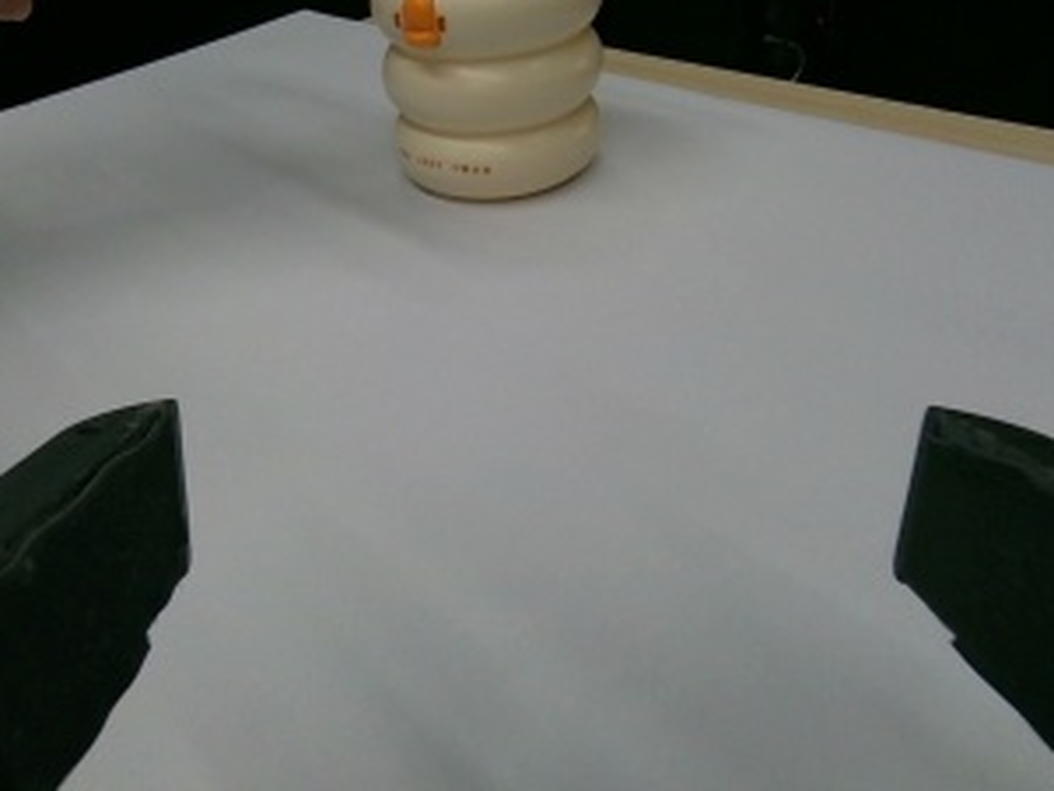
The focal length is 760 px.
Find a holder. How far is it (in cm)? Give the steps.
Position in the image: (495, 85)
Edges: (383, 75), (597, 75)
Size in pixels = 597 - 383 = 214 px
True size ~ 9.6 cm
Depth = focal length * true size / size in pixels = 760 * 9.6 / 214 = 34.1 cm
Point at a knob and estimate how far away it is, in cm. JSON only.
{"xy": [421, 15], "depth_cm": 30.6}
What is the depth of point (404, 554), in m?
0.21
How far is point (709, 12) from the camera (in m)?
1.58
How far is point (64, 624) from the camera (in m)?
0.07
